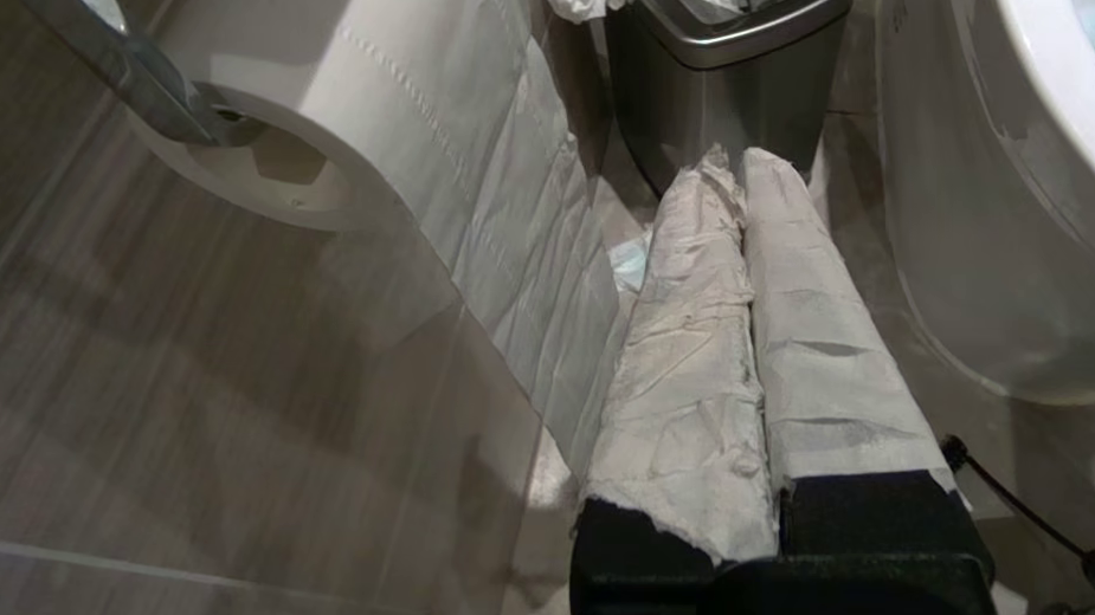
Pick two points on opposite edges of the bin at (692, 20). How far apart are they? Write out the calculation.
Actual size: about 21.9 cm
Endpoints: (606, 30), (851, 3)
Size in the image = sqrt((851 - 606)^2 + (30 - 3)^2) = 246 px
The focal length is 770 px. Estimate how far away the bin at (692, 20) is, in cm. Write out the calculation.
Depth = focal length * actual size / size in the image = 770 * 21.9 / 246 = 68.5 cm
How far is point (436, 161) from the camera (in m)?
0.214
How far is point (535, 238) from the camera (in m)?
0.306
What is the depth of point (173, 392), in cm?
26.8
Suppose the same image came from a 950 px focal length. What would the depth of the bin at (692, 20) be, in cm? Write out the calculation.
Depth = focal length * actual size / size in the image = 950 * 21.9 / 246 = 84.6 cm
